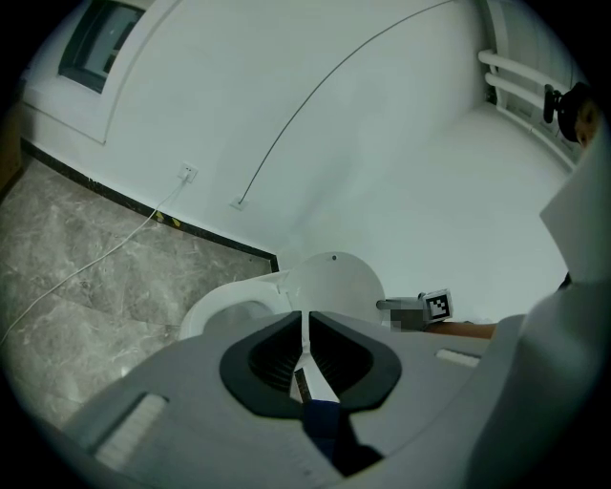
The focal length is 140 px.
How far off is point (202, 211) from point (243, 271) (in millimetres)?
542

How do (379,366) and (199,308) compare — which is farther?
(199,308)

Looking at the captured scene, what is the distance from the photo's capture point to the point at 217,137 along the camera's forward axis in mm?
519

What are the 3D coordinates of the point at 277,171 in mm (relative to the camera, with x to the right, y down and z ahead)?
(-165, -407, 758)

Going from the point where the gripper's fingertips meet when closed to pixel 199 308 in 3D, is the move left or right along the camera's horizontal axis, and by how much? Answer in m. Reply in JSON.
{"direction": "left", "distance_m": 0.320}

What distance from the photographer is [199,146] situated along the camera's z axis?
0.516 metres

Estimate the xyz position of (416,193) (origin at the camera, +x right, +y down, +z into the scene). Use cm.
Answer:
(68.2, -30.8, 73.8)

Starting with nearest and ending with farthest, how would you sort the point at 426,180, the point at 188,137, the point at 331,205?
the point at 188,137 < the point at 426,180 < the point at 331,205

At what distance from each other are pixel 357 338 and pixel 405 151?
126.8cm

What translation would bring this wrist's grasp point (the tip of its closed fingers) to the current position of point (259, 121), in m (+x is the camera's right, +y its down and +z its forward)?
(-0.225, -0.612, 0.419)

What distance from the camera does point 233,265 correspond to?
1.036 metres

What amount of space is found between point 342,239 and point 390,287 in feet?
1.454

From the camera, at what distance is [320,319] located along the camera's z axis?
0.297 feet

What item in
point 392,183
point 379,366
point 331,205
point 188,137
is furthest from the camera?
point 331,205

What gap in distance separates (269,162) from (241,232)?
0.568 m

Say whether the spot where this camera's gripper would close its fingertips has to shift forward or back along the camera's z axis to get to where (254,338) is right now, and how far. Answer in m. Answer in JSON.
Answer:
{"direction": "back", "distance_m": 0.045}

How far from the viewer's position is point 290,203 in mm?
971

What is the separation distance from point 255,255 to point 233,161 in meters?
0.841

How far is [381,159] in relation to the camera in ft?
2.819

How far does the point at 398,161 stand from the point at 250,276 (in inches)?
56.37

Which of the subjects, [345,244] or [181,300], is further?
[345,244]

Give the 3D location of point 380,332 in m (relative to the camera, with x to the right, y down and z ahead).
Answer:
(0.039, 0.047, 0.063)

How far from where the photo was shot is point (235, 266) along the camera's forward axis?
103.9 centimetres

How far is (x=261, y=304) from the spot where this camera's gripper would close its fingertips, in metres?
0.518

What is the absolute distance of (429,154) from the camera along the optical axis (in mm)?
715

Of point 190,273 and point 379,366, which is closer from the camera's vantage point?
point 379,366

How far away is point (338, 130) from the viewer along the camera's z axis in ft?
2.138
